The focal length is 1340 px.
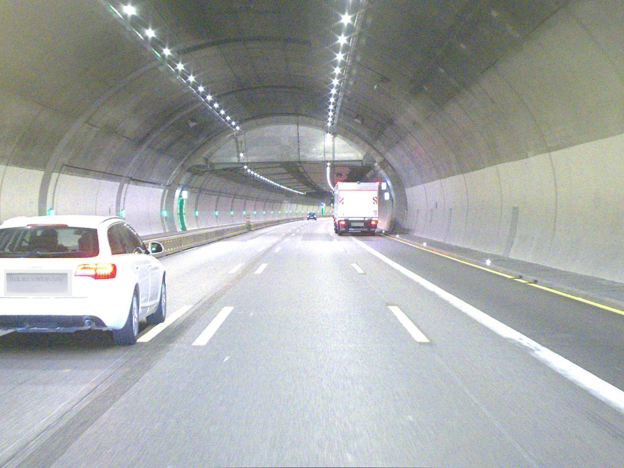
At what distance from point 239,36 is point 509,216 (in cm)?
1267

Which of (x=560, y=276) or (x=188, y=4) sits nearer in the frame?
(x=560, y=276)

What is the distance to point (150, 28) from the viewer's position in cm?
4345

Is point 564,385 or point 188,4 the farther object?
point 188,4

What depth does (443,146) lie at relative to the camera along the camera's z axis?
61844 mm

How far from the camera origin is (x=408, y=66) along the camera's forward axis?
48283 mm

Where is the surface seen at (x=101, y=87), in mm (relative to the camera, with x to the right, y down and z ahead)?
(-7610, -5255, 48417)

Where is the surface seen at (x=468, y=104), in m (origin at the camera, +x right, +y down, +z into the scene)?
(5.31, -4.37, 45.24)

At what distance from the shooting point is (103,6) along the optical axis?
1469 inches

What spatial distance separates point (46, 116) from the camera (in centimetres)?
4442

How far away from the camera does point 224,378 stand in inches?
475

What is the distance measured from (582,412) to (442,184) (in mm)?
61012

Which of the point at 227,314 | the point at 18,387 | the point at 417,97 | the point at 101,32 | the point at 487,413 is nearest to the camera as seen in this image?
the point at 487,413

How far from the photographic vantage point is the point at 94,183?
6015 cm

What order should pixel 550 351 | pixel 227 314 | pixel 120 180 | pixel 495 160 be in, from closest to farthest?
pixel 550 351, pixel 227 314, pixel 495 160, pixel 120 180

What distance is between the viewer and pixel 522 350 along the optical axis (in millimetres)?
14529

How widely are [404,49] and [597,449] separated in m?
37.0

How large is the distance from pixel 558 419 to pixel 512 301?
1289cm

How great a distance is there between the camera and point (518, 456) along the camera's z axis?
8361mm

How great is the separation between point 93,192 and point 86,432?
51929mm

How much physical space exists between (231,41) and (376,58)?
5957 mm

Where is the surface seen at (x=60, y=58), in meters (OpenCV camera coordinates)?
(-7.55, -5.23, 40.15)

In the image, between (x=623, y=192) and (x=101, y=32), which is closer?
(x=623, y=192)
